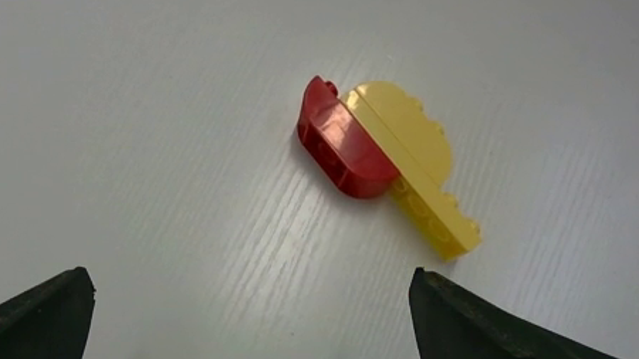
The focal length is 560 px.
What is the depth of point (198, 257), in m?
0.28
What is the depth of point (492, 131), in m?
0.30
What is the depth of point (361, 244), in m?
0.28
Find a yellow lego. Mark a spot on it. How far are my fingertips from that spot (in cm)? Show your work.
Where the fingertips would meet: at (248, 287), depth ≈ 14.9 cm
Yellow lego: at (386, 111), depth ≈ 26.5 cm
Forward = object depth - fingertip depth = 26.5 - 14.9 = 11.6 cm
Right of the fingertips ≈ 6.1 cm
Down from the fingertips ≈ -6.9 cm
Distance = sqrt(forward^2 + right^2 + down^2) = sqrt(11.6^2 + 6.1^2 + (-6.9)^2) = 14.8 cm
